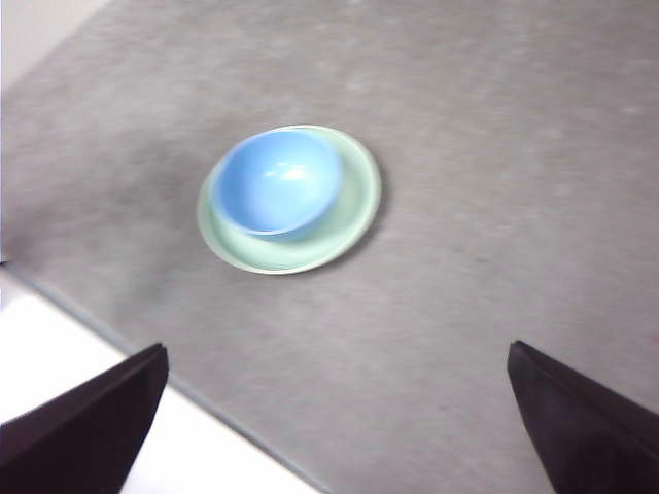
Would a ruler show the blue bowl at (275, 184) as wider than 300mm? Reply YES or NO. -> NO
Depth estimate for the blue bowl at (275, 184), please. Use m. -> 0.527m
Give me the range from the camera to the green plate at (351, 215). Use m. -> 0.502m
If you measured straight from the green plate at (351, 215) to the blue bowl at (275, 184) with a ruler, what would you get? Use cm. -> 9.7cm
